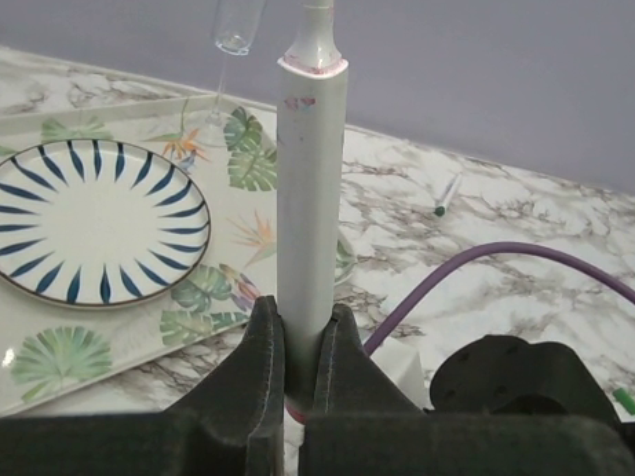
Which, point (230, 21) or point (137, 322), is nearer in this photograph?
point (137, 322)

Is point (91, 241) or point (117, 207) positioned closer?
point (91, 241)

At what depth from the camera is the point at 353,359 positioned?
0.101m

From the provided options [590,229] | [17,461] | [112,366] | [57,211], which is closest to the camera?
[17,461]

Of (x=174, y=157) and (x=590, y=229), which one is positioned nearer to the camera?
(x=174, y=157)

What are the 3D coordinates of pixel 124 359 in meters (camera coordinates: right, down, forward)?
(-0.158, 0.100, 0.445)

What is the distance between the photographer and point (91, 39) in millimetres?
669

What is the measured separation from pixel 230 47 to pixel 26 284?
0.311m

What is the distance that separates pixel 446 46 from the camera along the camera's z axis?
69.9cm

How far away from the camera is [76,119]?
0.600 meters

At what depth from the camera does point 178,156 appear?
24.27 inches

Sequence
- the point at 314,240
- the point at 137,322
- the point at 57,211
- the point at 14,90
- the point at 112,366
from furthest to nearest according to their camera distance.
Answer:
the point at 14,90 > the point at 57,211 > the point at 137,322 > the point at 112,366 > the point at 314,240

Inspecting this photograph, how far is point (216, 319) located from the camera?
496mm

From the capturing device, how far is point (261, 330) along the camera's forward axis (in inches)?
4.61

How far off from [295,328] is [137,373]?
0.368 meters

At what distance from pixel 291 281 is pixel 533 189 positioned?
2.583ft

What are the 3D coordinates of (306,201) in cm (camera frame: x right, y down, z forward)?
(-0.2, -0.7, 10.6)

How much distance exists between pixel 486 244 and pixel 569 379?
446 mm

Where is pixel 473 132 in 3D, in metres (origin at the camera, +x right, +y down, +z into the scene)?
(0.235, -0.158, 0.806)

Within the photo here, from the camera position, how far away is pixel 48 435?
34 millimetres

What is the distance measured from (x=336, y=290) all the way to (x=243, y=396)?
48.8cm

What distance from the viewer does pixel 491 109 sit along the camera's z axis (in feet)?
2.552

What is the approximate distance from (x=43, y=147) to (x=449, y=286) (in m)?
0.455
